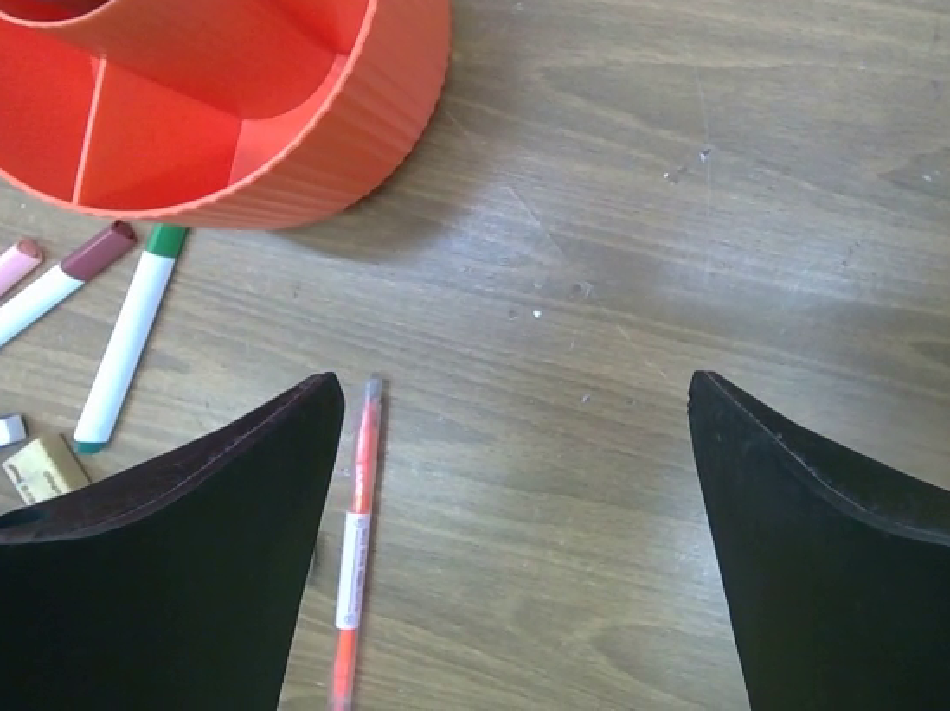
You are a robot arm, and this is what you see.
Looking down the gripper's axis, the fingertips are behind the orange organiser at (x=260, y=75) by 0.119m.
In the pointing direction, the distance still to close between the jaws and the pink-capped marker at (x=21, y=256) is 0.121m.
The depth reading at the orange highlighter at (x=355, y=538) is 0.274m.
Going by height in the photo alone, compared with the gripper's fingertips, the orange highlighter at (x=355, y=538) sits lower.
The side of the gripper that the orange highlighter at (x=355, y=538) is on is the left.
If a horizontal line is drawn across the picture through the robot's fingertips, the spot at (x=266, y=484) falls below it.
